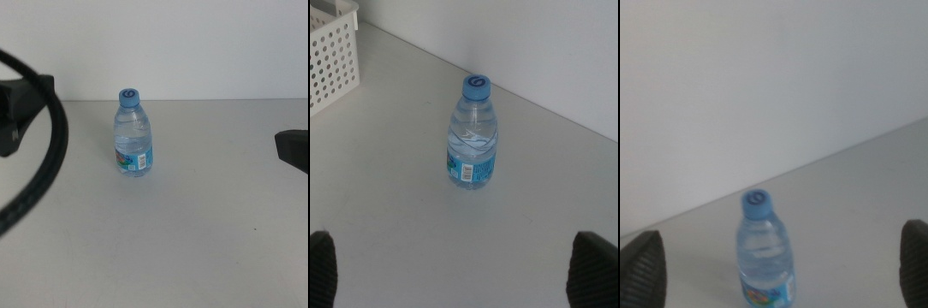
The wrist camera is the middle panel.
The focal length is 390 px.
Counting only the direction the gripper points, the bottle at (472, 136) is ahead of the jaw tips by 33.7 cm.
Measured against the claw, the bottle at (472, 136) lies right.
